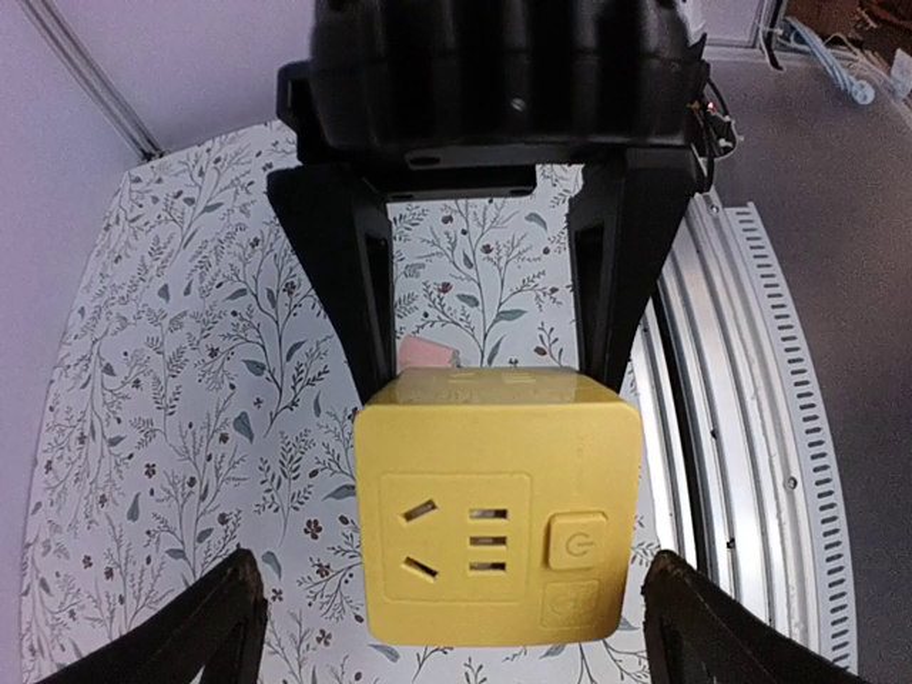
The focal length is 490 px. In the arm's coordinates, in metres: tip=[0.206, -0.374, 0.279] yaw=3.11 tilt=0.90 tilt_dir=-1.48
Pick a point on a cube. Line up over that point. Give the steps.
Cube: pixel (492, 513)
Where the gripper would land: (454, 585)
Offset right in the picture ≈ 0.009 m
Offset up in the picture ≈ 0.015 m
Picture right, in the arm's axes = (cos(yaw), sin(yaw)) = (cos(3.11), sin(3.11)) = (-1.000, 0.032)
Picture up, in the arm's axes = (-sin(yaw), cos(yaw)) = (-0.032, -1.000)
Move = offset right × picture right + offset up × picture up = 0.009 × (-1.000, 0.032) + 0.015 × (-0.032, -1.000) = (-0.009, -0.015) m
New position = tip + move = (0.206, -0.374) + (-0.009, -0.015) = (0.197, -0.389) m
Length of the move = √((-0.009)² + (-0.015)²) = 0.017 m
Lined up already (within 0.02 m)? 0.017 < 0.02, so yes
